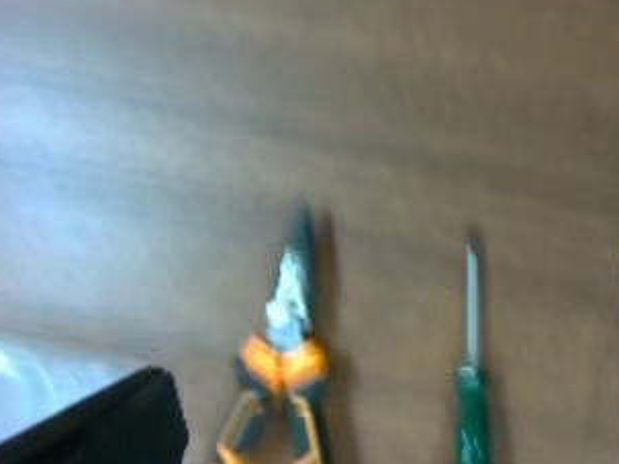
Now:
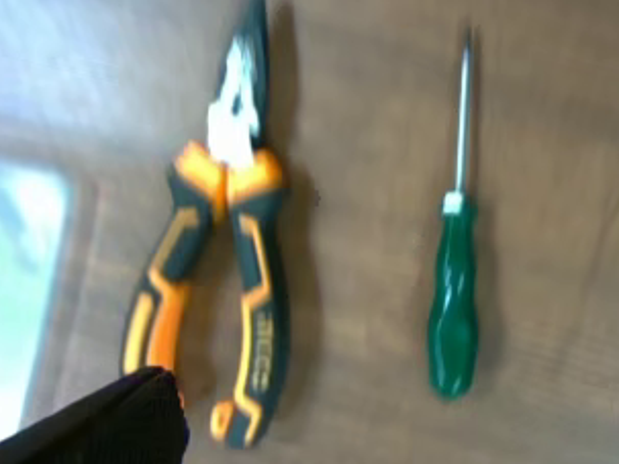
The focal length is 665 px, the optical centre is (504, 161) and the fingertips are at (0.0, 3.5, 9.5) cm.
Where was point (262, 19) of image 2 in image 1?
[309, 231]
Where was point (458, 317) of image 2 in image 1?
out of view
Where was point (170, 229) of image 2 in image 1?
[235, 409]
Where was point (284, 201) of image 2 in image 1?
[330, 381]
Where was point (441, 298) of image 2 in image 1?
[462, 460]
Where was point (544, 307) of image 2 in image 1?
[551, 462]
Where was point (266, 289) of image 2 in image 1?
[315, 458]
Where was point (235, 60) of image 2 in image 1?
[288, 265]
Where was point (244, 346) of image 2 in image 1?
out of view
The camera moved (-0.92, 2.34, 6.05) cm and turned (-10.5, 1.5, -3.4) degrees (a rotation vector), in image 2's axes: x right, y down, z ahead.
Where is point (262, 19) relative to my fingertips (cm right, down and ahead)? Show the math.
In image 1: (309, 231)
Lens distortion: small
With the camera's turn undone = (309, 231) rotated by (10.5, -1.5, 3.4) degrees = (290, 97)
Disparity in y = 97 − 19 = 78 px
Pixels from centre = 97 − 161 = -64 px
Depth = (focal length × move down − pixels from centre × move ahead) / disparity = (665 × 2.34 − (-64) × 6.05) / 78 = (1556.1 − (-387.2)) / 78 = 1943.3 / 78 = 24.9 cm
Right of the camera = (x − centre x) × depth / focal length = (262 − 504) × 24.9 / 665 = -9.1 cm
Down from the camera = (y − centre y) × depth / focal length = (19 − 161) × 24.9 / 665 = -5.3 cm
Offset = (right, down, depth) − fingertips = (-9.1, -5.3, 24.9) − (0.0, 3.5, 9.5) = (-9.1, -8.8, 15.4) cm
Between the fingers? no
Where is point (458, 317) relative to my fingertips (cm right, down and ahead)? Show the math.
In image 1: out of view, so can't triangulate
Depth ≈ 23.5 cm
Right of the camera = (x − centre x) × depth / focal length = (458 − 504) × 23.5 / 665 = -1.6 cm
Down from the camera = (y − centre y) × depth / focal length = (317 − 161) × 23.5 / 665 = 5.5 cm
Offset = (right, down, depth) − fingertips = (-1.6, 5.5, 23.5) − (0.0, 3.5, 9.5) = (-1.6, 2.0, 14.0) cm
Between the fingers? no
